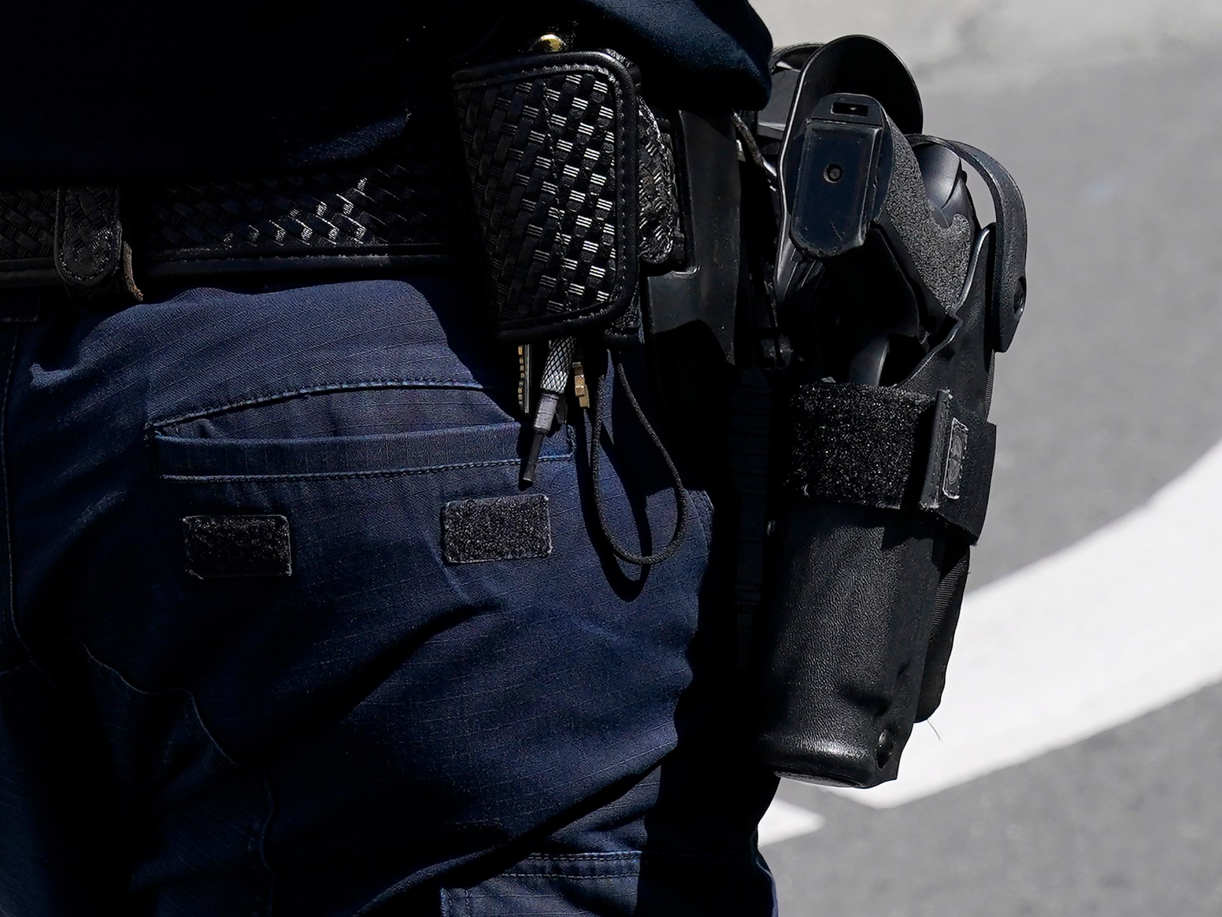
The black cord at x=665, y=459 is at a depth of 1.33 m.
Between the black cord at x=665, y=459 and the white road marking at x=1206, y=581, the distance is 1.58 m.
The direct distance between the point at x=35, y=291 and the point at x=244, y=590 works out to 0.18 m.
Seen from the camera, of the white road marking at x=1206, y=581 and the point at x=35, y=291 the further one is the white road marking at x=1206, y=581.
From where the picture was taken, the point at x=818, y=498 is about 1.38 m away.
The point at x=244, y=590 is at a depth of 1.27 m.
